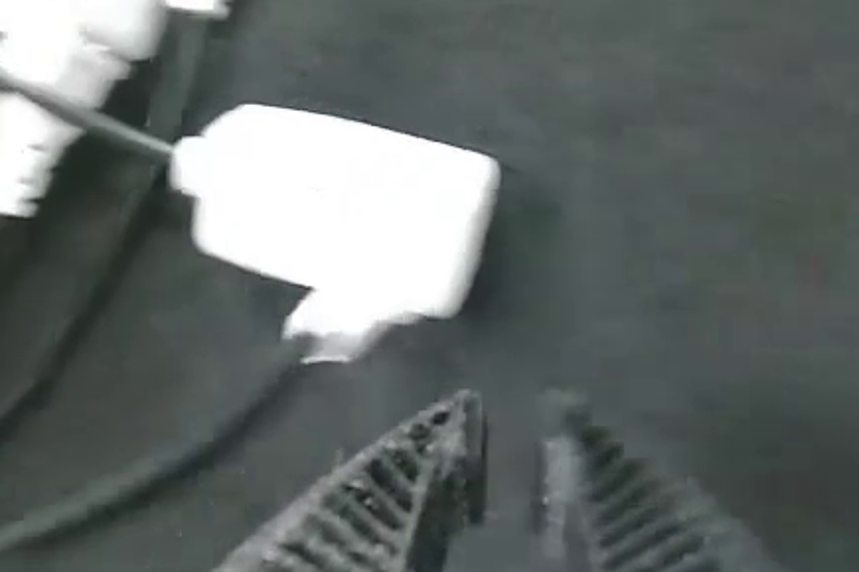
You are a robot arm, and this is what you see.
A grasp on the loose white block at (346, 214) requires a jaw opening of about 5.3 cm.
